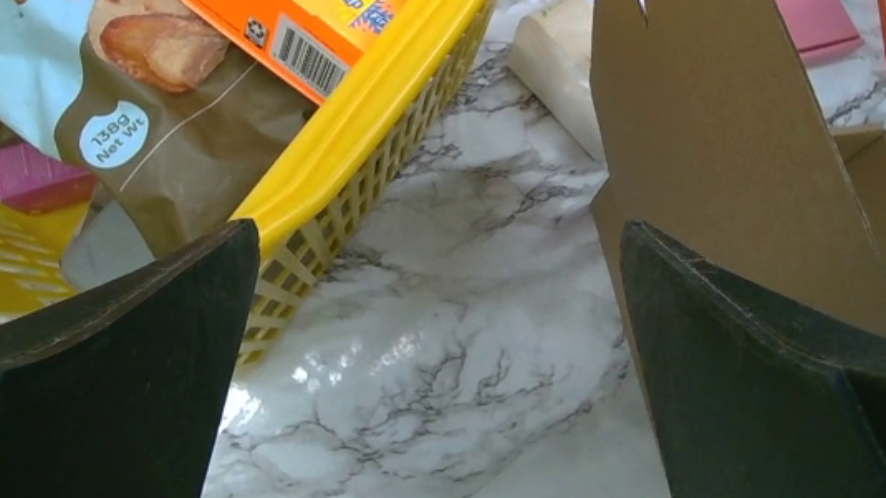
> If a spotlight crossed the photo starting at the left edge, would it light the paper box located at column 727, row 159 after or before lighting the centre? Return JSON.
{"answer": "after"}
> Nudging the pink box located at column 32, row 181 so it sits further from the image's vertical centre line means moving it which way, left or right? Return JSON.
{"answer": "left"}
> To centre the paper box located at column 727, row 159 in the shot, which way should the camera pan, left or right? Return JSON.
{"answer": "right"}
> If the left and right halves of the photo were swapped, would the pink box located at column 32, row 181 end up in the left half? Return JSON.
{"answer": "no"}
